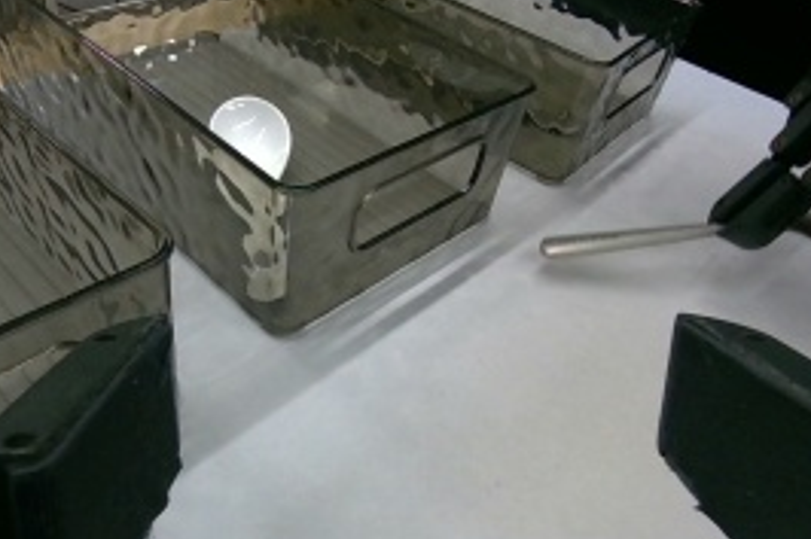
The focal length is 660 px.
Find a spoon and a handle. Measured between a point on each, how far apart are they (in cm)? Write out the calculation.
Spoon: at (248, 123), depth ≈ 35.0 cm
Handle: at (577, 245), depth ≈ 32.1 cm
Difference across the image ≈ 17.8 cm
Depth difference = 35.0 - 32.1 = 2.9 cm
Total distance = √(difference across the image² + depth difference²) = √(17.8² + 2.9²) = 18.0 cm
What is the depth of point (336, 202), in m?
0.241
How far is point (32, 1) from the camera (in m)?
0.302
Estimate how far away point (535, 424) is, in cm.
26.3
